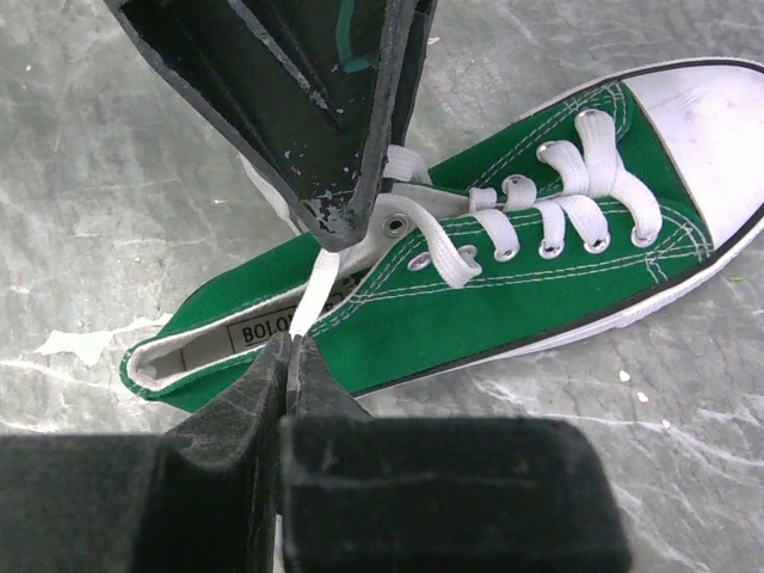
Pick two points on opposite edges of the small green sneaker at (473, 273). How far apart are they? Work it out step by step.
Real size ≈ 7.8 cm
Endpoints: (437, 165), (501, 357)
Apparent size = √((501 - 437)² + (357 - 165)²) = 202 px
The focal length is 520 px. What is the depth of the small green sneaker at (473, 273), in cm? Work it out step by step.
Distance from the camera = focal length · real size / apparent size = 520 · 7.8 / 202 = 20.1 cm
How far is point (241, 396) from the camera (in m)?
0.10
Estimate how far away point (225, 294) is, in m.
0.19
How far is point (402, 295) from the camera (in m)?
0.18
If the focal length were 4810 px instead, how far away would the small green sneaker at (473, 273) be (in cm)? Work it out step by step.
Distance from the camera = focal length · real size / apparent size = 4810 · 7.8 / 202 = 185.7 cm
